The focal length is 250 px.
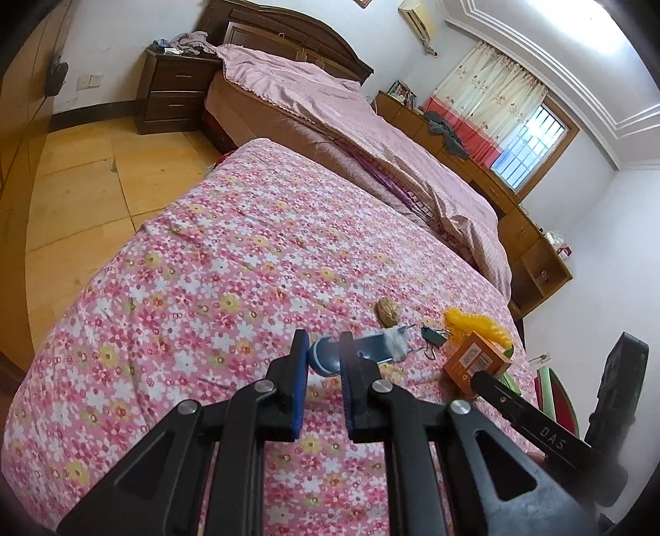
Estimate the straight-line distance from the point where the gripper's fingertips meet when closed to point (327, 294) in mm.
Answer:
72

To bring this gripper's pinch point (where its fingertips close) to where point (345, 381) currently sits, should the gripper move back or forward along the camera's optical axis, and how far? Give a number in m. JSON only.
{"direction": "back", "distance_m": 0.044}

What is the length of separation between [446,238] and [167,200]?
3.543ft

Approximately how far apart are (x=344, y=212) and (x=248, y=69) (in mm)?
1420

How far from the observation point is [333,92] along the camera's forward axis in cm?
161.7

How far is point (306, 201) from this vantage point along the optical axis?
28.0 centimetres

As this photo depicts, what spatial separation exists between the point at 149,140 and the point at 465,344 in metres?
1.612

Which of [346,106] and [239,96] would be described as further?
[346,106]

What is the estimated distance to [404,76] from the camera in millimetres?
2732

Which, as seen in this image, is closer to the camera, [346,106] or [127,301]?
[127,301]

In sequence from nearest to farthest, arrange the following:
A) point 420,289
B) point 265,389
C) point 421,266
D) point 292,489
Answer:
point 265,389
point 292,489
point 420,289
point 421,266

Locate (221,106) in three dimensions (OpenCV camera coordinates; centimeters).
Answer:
(-57.6, -90.9, 109.0)

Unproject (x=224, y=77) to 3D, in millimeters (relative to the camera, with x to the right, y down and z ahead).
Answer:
(-558, -1065, 999)

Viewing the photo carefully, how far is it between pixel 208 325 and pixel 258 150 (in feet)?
0.855

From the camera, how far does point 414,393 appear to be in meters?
0.178

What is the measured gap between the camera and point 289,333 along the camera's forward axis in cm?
16.1

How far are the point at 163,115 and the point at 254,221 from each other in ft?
4.881

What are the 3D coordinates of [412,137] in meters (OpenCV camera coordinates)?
(1.089, -1.711, 2.772)

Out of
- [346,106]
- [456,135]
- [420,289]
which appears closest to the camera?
[420,289]

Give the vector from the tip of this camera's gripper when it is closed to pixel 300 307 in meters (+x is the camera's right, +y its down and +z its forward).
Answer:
(-0.019, -0.010, 0.047)

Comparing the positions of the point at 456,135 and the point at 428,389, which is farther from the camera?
the point at 456,135

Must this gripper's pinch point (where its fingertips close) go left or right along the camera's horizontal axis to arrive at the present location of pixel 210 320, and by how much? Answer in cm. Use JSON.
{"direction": "left", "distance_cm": 6.8}

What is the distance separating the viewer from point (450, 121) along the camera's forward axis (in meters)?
2.646

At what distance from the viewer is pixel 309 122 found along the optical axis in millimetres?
910

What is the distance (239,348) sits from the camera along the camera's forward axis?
13.7 centimetres

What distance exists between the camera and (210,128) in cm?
122.9

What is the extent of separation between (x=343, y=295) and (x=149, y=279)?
5.87 inches
